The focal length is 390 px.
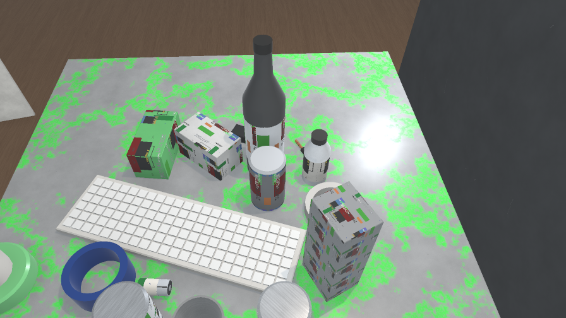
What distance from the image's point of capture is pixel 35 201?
29.51 inches

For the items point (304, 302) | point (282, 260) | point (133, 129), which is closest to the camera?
point (304, 302)

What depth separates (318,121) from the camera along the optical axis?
2.983 feet

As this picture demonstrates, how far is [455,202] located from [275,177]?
449mm

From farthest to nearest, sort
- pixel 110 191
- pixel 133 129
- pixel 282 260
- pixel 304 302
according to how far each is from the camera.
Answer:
pixel 133 129 > pixel 110 191 > pixel 282 260 > pixel 304 302

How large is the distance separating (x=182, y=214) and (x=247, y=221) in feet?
0.396

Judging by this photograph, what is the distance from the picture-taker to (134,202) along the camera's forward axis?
2.405 ft

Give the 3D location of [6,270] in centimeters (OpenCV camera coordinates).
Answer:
(-43.4, 17.5, 61.0)

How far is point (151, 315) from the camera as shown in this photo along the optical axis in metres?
0.535

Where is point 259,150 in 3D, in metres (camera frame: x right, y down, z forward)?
(-0.042, -0.015, 0.684)

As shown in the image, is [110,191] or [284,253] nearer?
[284,253]

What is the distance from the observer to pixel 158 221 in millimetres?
709

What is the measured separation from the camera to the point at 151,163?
29.62 inches

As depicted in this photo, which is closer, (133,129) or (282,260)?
(282,260)

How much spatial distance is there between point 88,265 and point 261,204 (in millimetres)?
312

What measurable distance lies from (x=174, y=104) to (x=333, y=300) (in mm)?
583

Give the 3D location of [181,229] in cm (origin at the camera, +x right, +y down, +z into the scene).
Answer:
(-18.2, 12.8, 69.7)

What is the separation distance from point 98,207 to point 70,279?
153 millimetres

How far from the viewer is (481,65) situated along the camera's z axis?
744mm

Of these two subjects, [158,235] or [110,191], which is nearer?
[158,235]

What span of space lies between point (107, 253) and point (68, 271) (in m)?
0.062

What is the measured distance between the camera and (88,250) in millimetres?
634

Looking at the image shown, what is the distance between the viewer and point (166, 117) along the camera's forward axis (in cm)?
80.6
